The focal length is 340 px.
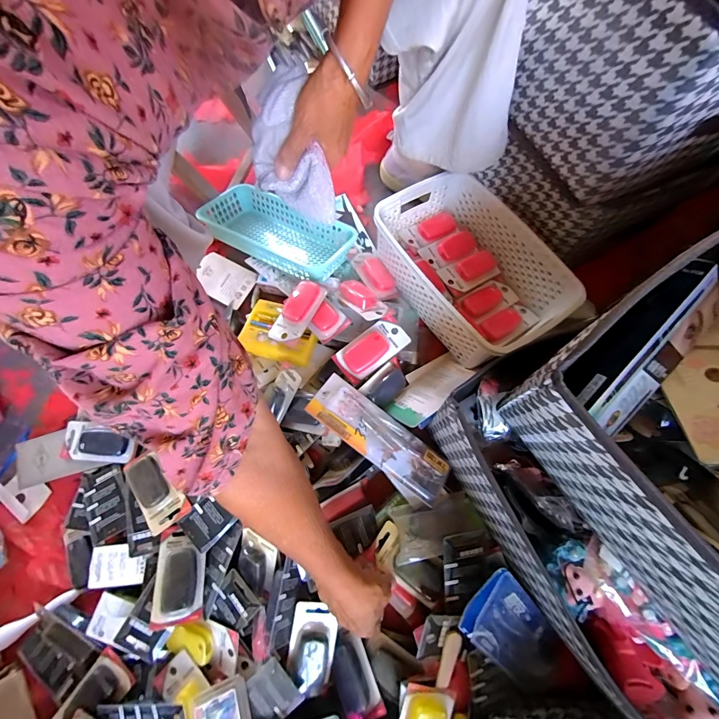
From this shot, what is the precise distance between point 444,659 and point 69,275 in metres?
0.498

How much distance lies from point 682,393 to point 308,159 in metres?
0.387

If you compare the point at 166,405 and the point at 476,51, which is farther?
the point at 476,51

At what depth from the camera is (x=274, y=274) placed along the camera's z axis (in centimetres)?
58.3

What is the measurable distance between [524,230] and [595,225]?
0.306 ft

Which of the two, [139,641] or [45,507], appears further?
[45,507]

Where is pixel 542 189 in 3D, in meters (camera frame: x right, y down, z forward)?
(0.271, -0.253, 0.507)

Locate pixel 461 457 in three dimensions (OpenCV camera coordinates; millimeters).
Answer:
(121, 116, 405)

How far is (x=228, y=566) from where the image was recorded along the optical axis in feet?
1.413

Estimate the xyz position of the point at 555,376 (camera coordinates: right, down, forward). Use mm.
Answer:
(127, 11, 222)

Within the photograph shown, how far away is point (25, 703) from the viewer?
1.373 ft

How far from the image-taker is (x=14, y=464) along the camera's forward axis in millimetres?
531

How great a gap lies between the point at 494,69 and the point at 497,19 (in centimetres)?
4.7

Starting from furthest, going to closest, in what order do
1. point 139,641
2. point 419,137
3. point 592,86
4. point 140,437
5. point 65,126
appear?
point 419,137 → point 139,641 → point 592,86 → point 140,437 → point 65,126

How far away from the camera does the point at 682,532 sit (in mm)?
193

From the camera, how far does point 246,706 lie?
15.33 inches

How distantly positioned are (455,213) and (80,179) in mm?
582

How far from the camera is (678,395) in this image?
0.963 feet

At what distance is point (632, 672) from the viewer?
0.333 metres

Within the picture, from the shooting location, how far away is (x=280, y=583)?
1.342 ft

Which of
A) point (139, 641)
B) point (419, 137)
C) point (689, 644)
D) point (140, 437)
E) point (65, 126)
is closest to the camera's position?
point (65, 126)

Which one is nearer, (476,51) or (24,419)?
(476,51)

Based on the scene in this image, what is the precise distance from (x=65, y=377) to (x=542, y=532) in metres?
0.457
